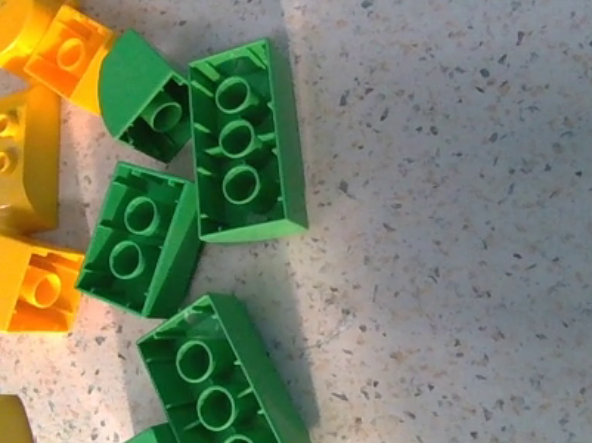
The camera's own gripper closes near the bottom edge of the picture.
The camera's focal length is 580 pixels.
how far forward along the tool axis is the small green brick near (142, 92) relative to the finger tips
5 inches
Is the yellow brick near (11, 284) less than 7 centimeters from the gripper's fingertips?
no
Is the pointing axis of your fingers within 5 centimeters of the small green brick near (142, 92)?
no
